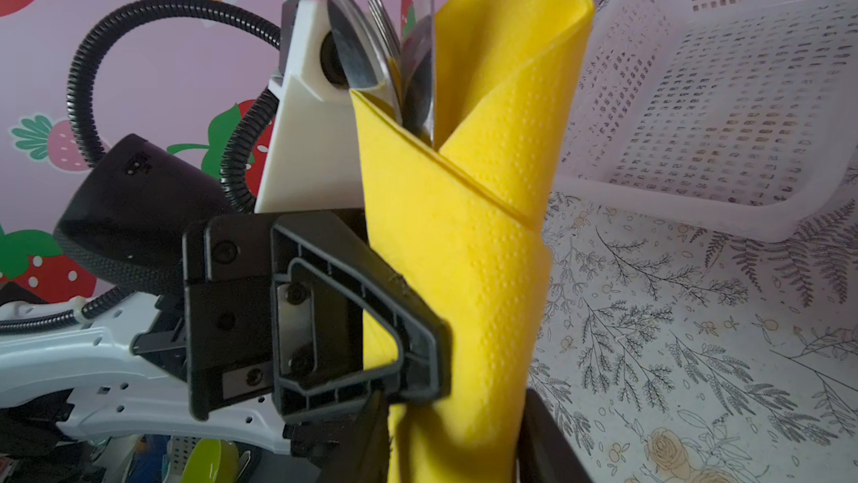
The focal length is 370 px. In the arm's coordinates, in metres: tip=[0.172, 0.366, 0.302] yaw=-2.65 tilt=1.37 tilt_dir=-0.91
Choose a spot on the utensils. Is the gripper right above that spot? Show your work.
Utensils: pixel (376, 50)
Going straight down, the gripper lands at: (449, 414)
Offset right in the picture ≈ 0.021 m (measured in the arm's xy plane; from this camera angle, the point appears left of the landing spot)
Offset up in the picture ≈ 0.071 m
Picture right, in the arm's axes = (cos(yaw), sin(yaw)) = (cos(-2.65), sin(-2.65)) = (-0.882, -0.472)
Picture up, in the arm's axes = (-sin(yaw), cos(yaw)) = (0.472, -0.882)
Move = offset right · picture right + offset up · picture up = 0.021 · (-0.882, -0.472) + 0.071 · (0.472, -0.882) = (0.015, -0.073) m
Target = tip + move = (0.172, 0.366) + (0.015, -0.073) = (0.187, 0.293) m
Length of the move = √(0.015² + (-0.073)²) = 0.075 m
Lined up (within 0.02 m)? 0.075 ≥ 0.02, so no
